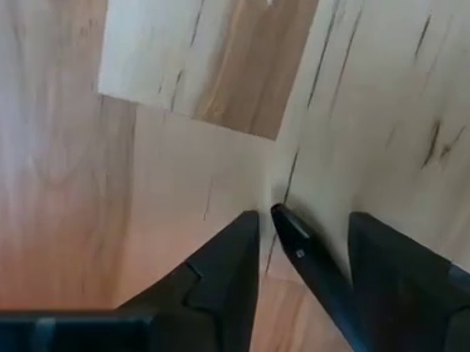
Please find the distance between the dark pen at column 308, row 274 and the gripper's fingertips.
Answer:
roughly 1.3 cm
